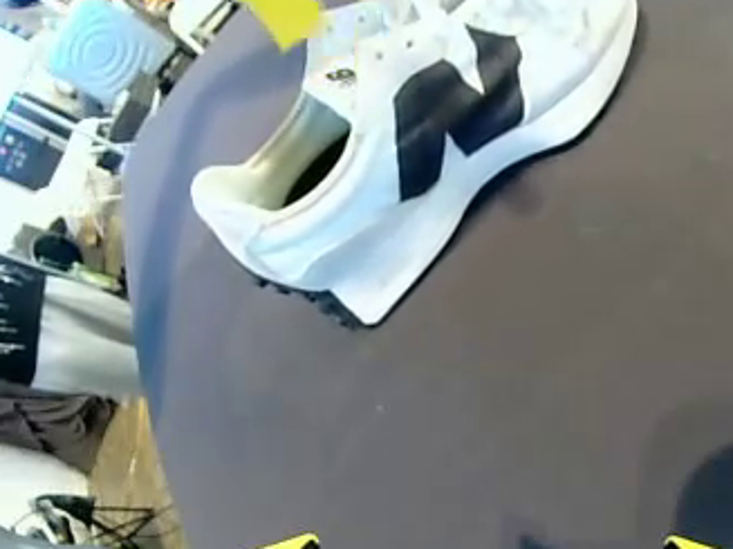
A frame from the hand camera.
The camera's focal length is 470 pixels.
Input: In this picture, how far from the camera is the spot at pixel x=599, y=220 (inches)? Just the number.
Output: 8.4
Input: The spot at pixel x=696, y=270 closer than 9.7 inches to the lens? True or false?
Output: true
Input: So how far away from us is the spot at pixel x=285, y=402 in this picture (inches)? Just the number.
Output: 12.2
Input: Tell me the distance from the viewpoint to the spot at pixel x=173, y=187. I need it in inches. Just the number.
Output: 23.8
